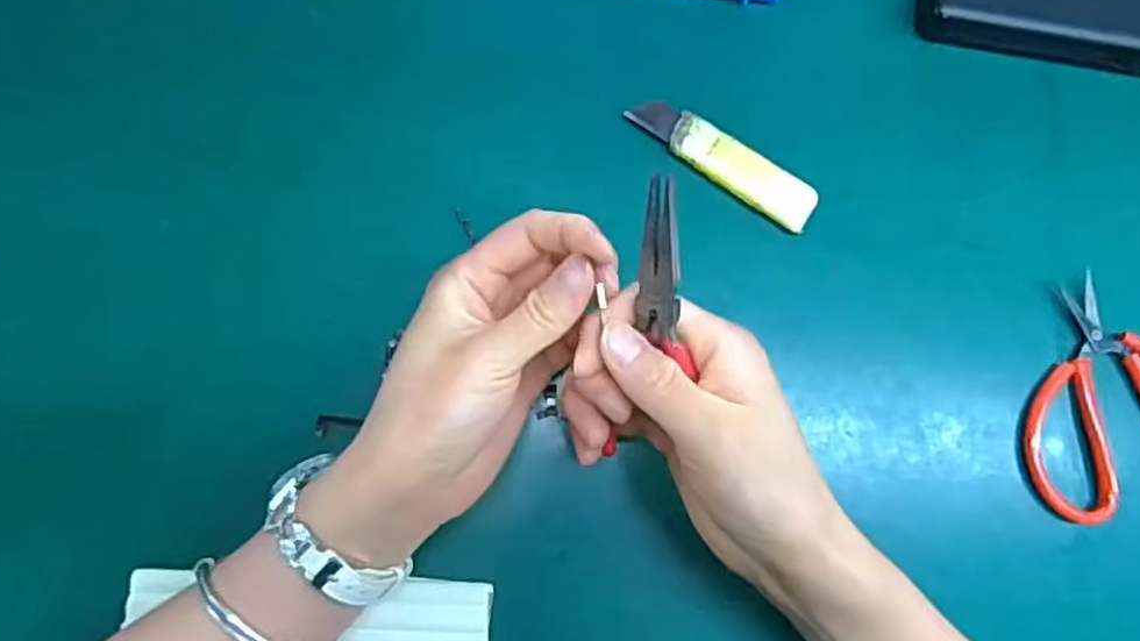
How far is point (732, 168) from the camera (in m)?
0.41
